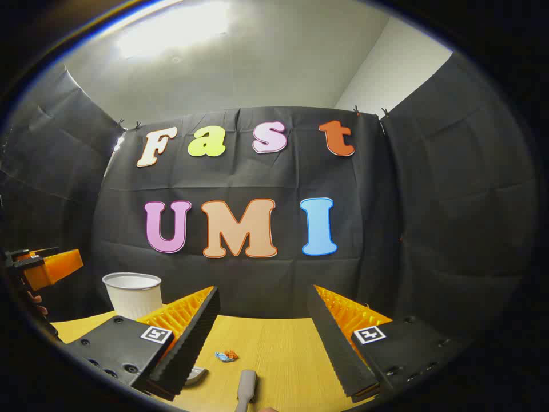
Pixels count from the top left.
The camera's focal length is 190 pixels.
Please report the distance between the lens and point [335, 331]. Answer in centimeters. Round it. 8cm
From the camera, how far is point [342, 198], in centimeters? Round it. 84cm
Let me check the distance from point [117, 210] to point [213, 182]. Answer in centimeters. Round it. 65cm
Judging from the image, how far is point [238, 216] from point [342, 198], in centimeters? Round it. 49cm
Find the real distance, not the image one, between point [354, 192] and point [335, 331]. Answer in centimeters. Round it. 86cm
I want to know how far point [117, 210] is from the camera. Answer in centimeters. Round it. 83cm
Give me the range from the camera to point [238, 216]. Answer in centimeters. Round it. 82cm
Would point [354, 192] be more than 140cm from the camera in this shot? nope
